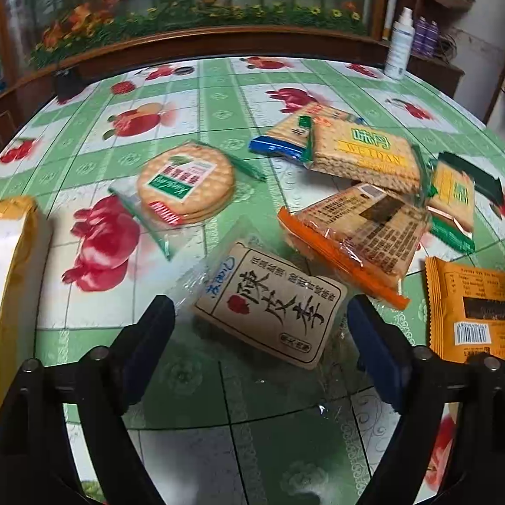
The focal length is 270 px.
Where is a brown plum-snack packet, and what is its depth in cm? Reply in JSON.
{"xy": [269, 307], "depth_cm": 10.9}
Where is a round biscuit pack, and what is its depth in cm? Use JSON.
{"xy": [186, 187], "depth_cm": 17.8}
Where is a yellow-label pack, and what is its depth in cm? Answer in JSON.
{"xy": [364, 155], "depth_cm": 16.8}
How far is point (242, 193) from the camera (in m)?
0.199
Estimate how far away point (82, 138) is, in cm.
25.8
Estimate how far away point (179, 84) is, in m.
0.357
